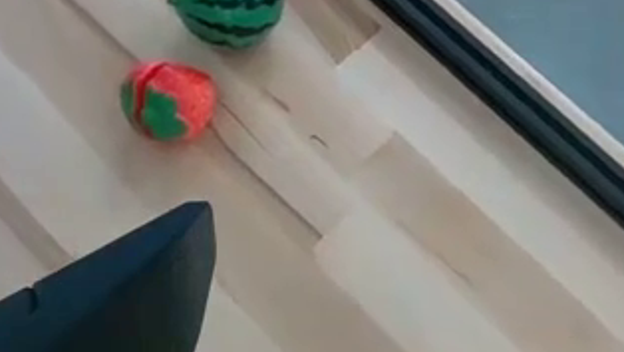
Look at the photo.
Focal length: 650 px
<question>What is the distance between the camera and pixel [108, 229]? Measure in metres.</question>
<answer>0.36 m.</answer>
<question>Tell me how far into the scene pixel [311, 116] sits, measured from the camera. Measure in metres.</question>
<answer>0.38 m.</answer>
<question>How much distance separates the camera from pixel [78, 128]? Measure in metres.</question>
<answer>0.38 m.</answer>
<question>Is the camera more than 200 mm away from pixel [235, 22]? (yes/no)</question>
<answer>Yes.</answer>
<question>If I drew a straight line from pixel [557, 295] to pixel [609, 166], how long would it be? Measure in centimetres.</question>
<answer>8 cm.</answer>
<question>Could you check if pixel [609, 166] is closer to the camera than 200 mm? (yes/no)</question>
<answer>No.</answer>
